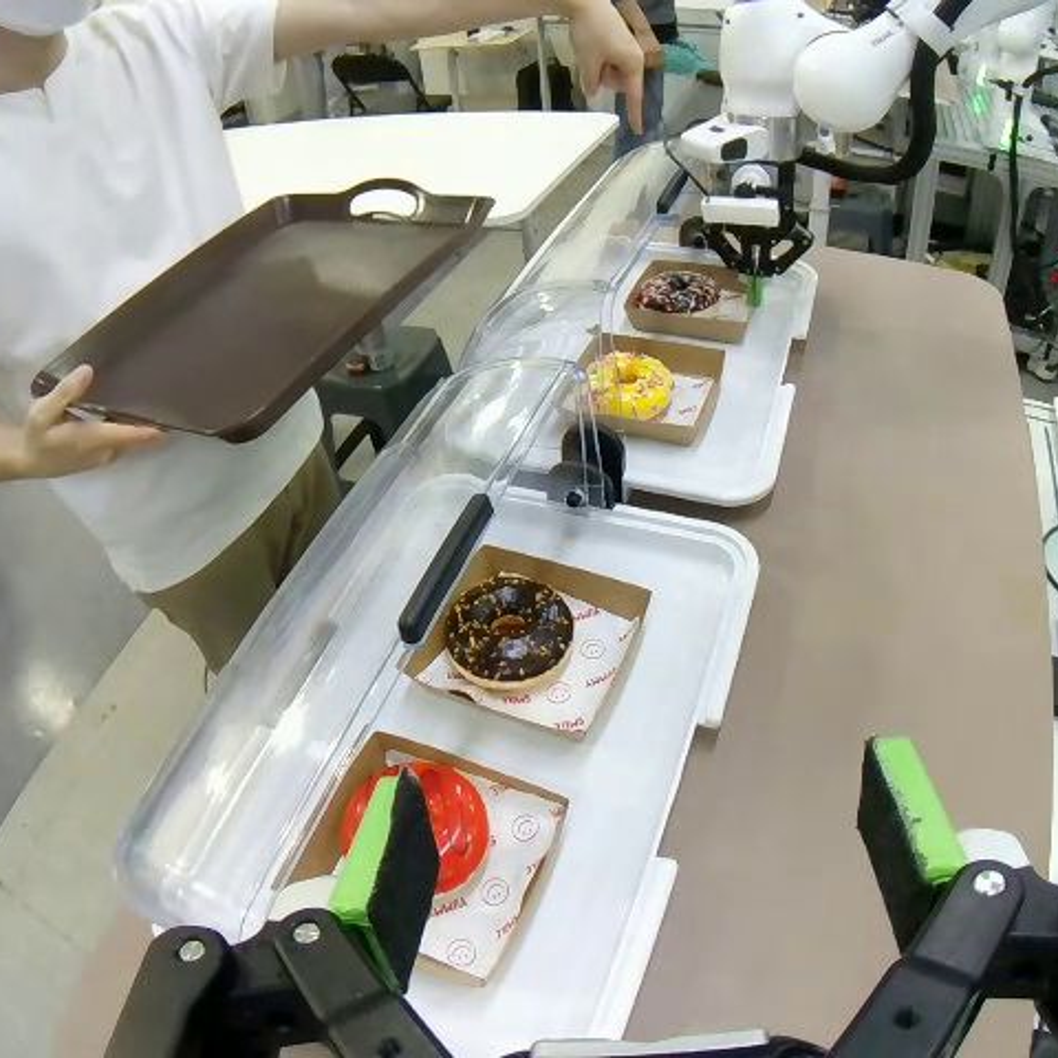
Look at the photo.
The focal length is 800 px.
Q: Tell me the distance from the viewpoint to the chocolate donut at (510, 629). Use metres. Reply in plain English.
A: In this image, the depth of the chocolate donut at (510, 629) is roughly 0.562 m.
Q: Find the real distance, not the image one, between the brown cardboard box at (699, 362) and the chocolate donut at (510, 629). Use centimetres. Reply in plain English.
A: From the brown cardboard box at (699, 362) to the chocolate donut at (510, 629) it is 38.3 cm.
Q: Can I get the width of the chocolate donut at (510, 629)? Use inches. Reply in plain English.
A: To fit around the chocolate donut at (510, 629), the fingers should spread 3.5 in.
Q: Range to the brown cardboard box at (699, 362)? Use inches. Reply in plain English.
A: The camera is separated from the brown cardboard box at (699, 362) by 31.4 in.
